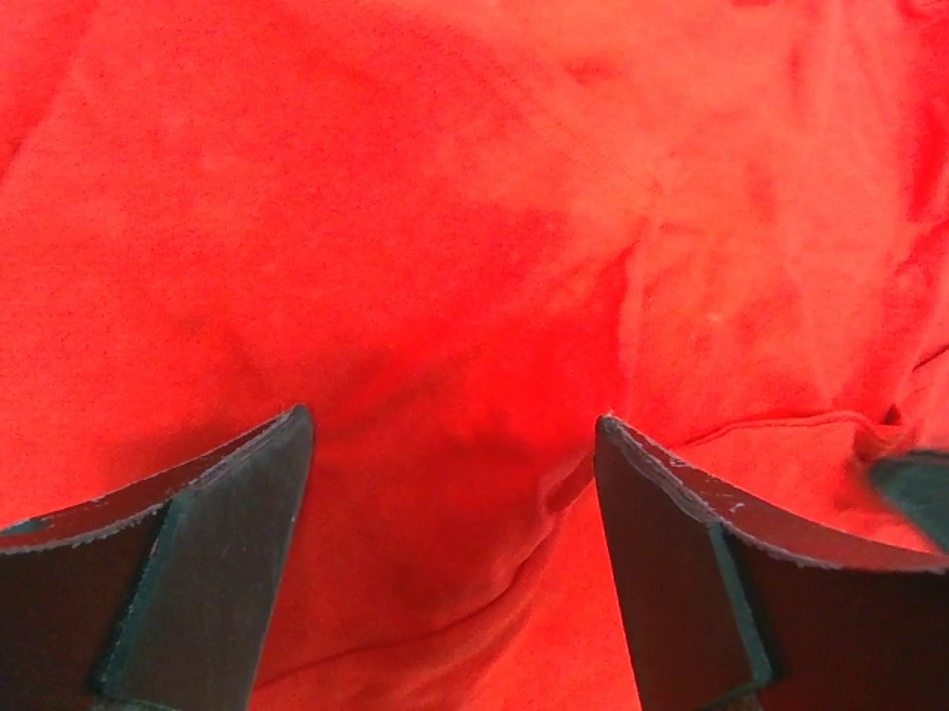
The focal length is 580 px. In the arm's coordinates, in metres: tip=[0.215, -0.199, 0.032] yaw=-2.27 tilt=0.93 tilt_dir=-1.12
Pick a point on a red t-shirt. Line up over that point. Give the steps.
Red t-shirt: pixel (472, 228)
Going straight down, the gripper lands at: (420, 417)
Error right in the picture ≈ 0.016 m
Error up in the picture ≈ 0.054 m
Picture right, in the arm's axes = (cos(yaw), sin(yaw)) = (cos(-2.27), sin(-2.27)) = (-0.644, -0.765)
Picture up, in the arm's axes = (-sin(yaw), cos(yaw)) = (0.765, -0.644)
Move = error right × picture right + error up × picture up = 0.016 × (-0.644, -0.765) + 0.054 × (0.765, -0.644) = (0.031, -0.047) m
Target = tip + move = (0.215, -0.199) + (0.031, -0.047) = (0.246, -0.246) m
Distance to move = √(0.031² + (-0.047)²) = 0.056 m
Lined up before moving (within 0.02 m)? 0.056 ≥ 0.02, so no
